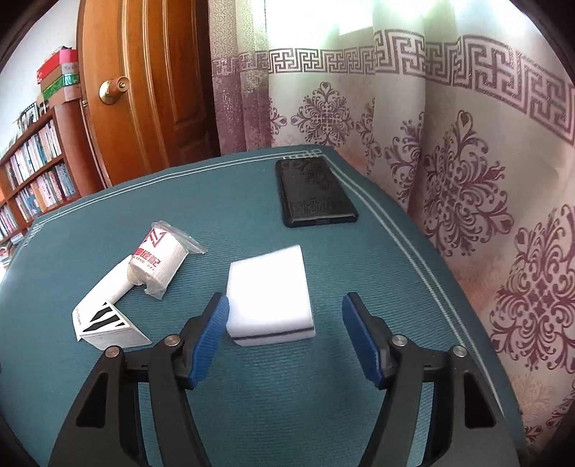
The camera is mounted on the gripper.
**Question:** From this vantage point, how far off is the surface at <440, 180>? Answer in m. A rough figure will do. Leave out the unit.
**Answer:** 0.17

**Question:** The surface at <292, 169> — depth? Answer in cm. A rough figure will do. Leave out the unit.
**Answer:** 31

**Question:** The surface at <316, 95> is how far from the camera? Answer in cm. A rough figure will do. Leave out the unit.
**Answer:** 34

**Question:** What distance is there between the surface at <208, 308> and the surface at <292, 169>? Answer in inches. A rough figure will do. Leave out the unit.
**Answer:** 10

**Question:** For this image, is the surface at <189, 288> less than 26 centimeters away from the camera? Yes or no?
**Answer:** yes

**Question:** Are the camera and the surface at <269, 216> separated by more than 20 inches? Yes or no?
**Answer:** no

